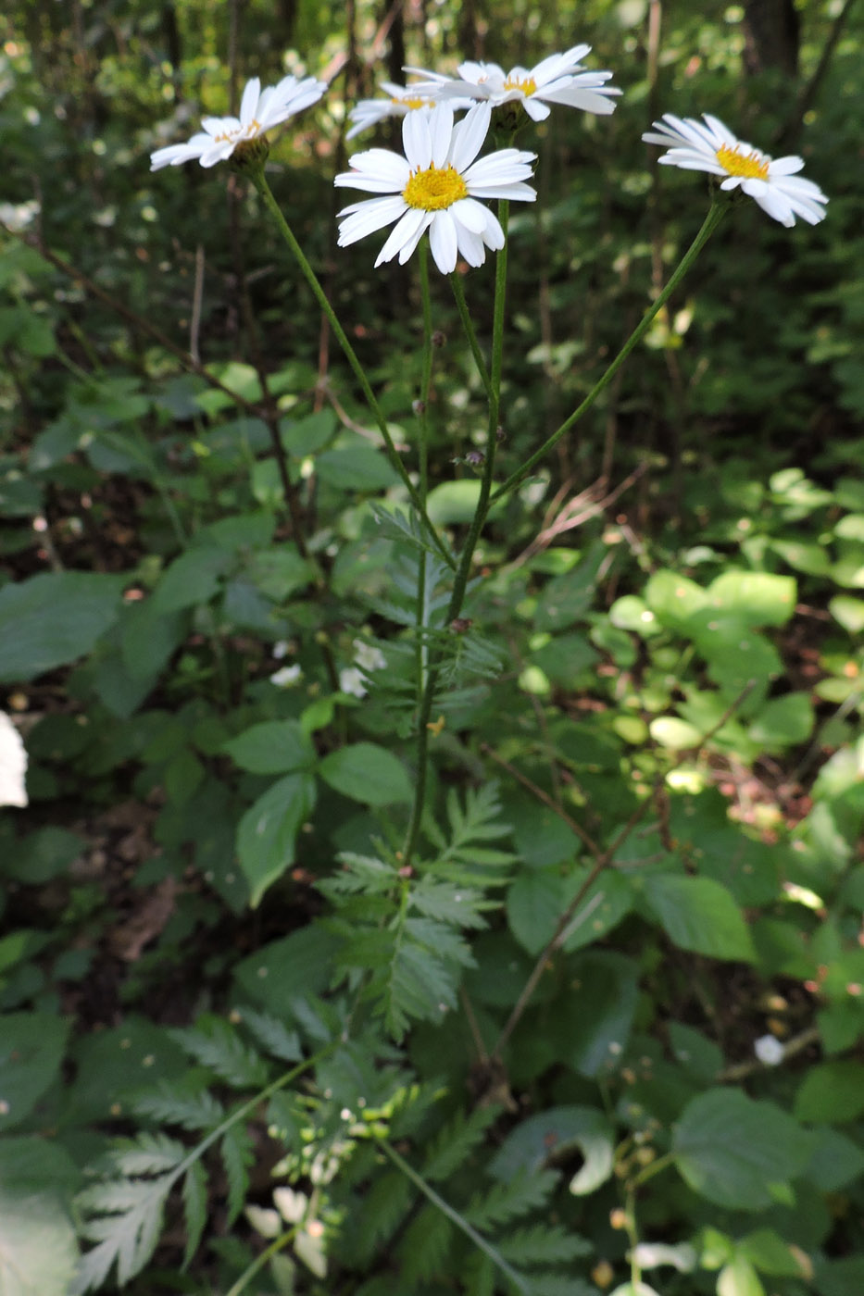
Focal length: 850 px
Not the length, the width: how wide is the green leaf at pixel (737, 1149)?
4.6 cm
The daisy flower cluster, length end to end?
12.0 cm
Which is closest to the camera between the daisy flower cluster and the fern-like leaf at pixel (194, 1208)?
the daisy flower cluster
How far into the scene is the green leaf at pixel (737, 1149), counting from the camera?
28.8 cm
